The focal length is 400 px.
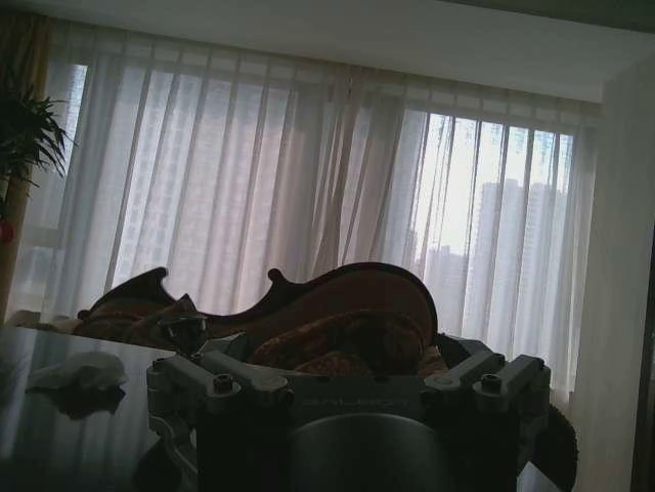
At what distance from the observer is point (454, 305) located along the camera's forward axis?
254.4cm

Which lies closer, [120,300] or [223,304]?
[120,300]

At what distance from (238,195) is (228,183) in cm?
9.9

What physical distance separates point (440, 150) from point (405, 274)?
1094 mm

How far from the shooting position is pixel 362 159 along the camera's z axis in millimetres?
2611

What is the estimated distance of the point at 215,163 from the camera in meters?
2.570

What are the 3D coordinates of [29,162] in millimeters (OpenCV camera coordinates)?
(-1512, -448, 2042)

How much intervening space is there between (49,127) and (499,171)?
2.598m

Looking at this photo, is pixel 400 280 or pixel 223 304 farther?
pixel 223 304

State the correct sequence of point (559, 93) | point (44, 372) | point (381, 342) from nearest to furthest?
point (44, 372)
point (381, 342)
point (559, 93)

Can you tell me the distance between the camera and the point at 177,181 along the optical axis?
100.64 inches

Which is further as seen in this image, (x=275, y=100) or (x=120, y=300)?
(x=275, y=100)

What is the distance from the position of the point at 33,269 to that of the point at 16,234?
233 mm

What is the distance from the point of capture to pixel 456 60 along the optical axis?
222.0 centimetres

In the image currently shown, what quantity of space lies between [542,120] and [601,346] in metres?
1.537

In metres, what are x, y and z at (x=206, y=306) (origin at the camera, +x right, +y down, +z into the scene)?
(-0.726, 0.358, 2.491)

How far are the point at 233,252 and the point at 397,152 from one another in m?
1.243

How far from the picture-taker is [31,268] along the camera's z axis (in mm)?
2508

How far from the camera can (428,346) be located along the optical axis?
1745 mm

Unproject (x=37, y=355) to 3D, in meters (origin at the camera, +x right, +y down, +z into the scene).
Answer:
(-0.399, 0.148, 0.554)

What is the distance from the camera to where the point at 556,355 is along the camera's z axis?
2.544m

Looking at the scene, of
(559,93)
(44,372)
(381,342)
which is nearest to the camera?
(44,372)

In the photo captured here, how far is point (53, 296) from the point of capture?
98.25 inches
